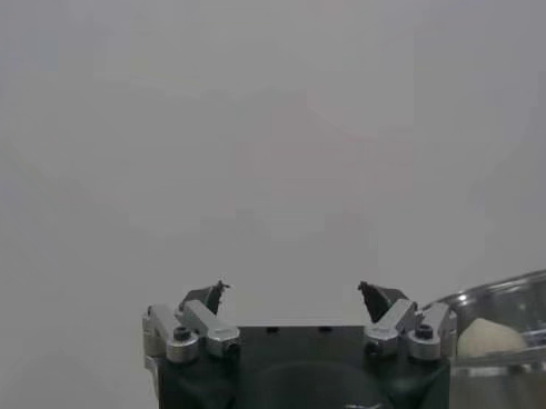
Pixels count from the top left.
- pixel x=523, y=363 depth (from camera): 25.5 centimeters
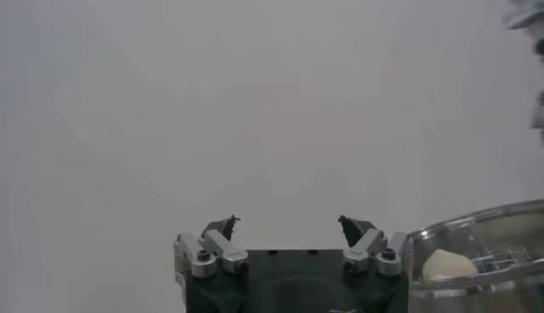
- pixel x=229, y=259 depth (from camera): 14.6 centimeters
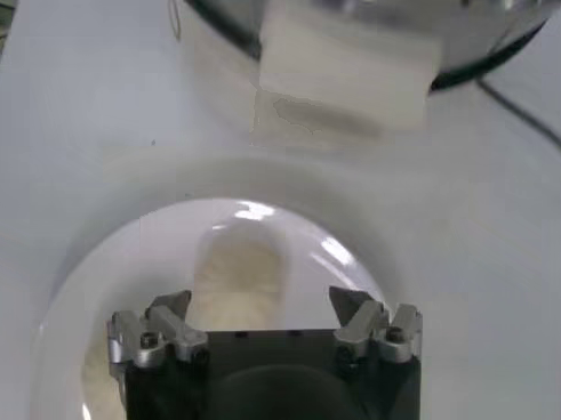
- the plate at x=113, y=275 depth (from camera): 30.5 centimeters
